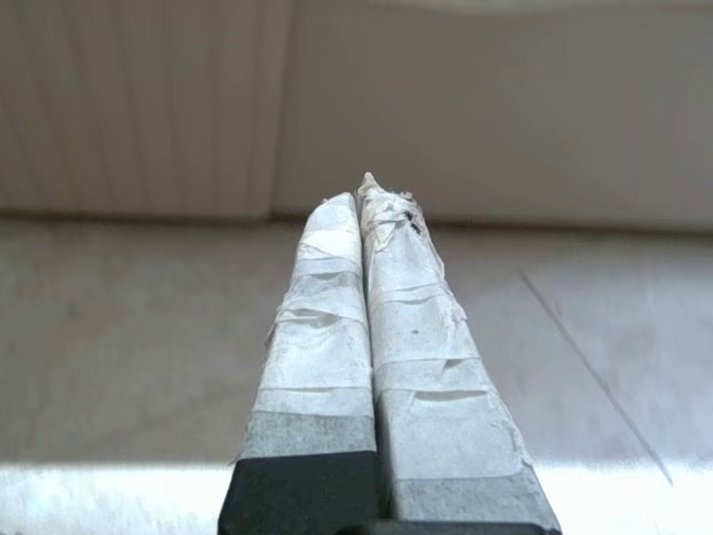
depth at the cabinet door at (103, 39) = 23 inches
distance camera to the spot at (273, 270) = 35 inches
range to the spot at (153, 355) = 31 inches
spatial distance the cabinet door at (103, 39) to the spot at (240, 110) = 6 inches
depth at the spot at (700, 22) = 26 inches
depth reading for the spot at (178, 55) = 24 inches
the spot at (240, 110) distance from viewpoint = 27 inches
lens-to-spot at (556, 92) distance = 29 inches
